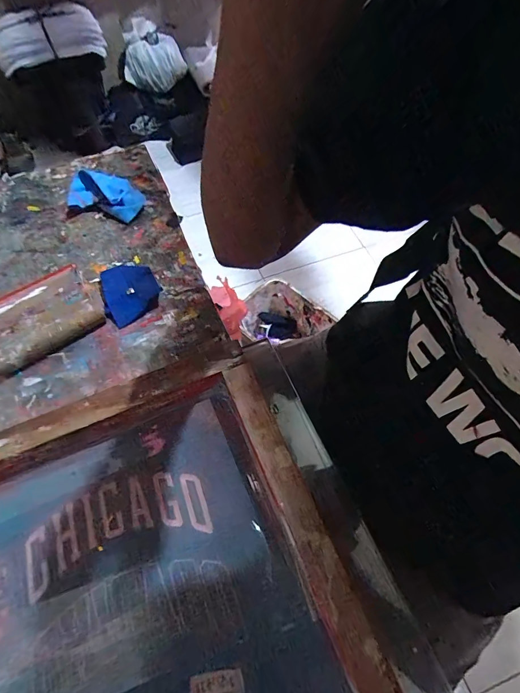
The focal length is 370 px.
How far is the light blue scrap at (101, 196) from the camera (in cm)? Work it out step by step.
Edge pixels: (68, 191), (146, 202)
Real size ≈ 11.2 cm
Apparent size = sqrt((146 - 68)^2 + (202 - 191)^2) = 79 px
Depth = focal length * real size / apparent size = 370 * 11.2 / 79 = 52.5 cm
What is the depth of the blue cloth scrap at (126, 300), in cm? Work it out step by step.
Edge pixels: (121, 264), (121, 329)
Real size ≈ 7.9 cm
Apparent size = 329 - 264 = 65 px
Depth = focal length * real size / apparent size = 370 * 7.9 / 65 = 45.0 cm
